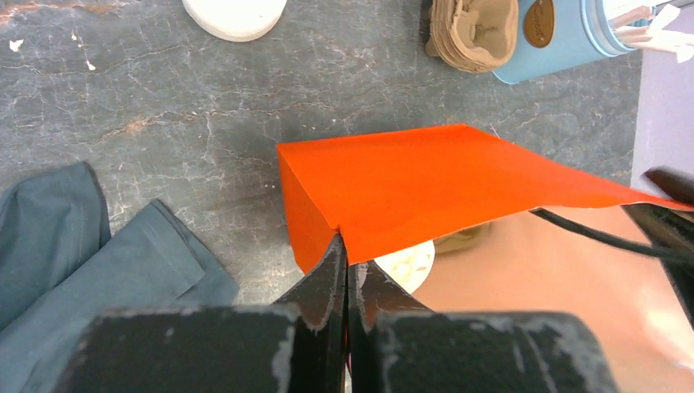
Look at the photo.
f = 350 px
the point at [296, 98] vs the point at [137, 70] nearer camera: the point at [137, 70]
the point at [167, 17] ↔ the point at [296, 98] distance: 13.6 centimeters
the point at [488, 122] camera depth: 50.5 centimeters
